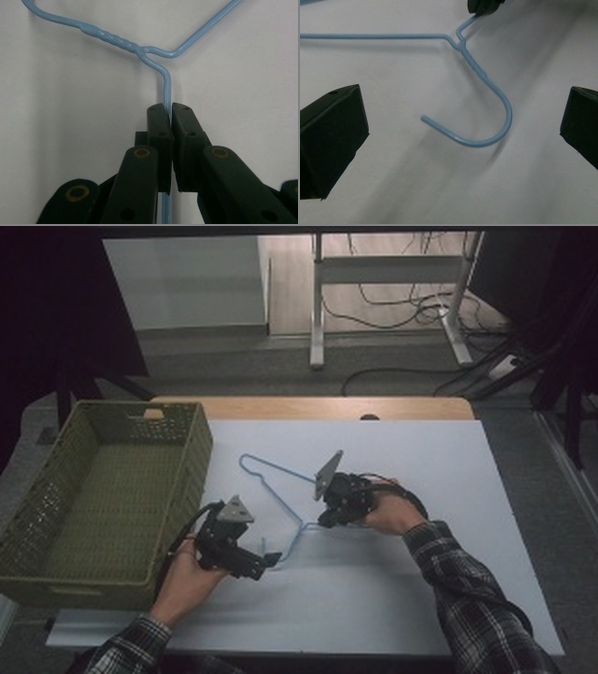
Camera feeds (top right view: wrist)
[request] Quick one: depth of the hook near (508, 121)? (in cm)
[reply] around 15.6 centimetres
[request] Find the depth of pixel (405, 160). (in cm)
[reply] around 14.1 centimetres
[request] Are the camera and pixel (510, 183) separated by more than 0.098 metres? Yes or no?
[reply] yes
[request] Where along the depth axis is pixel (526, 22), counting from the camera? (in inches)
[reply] around 7.9 inches
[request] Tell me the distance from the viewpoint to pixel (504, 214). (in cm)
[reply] around 13.1 centimetres
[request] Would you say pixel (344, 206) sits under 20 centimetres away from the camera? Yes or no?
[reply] yes
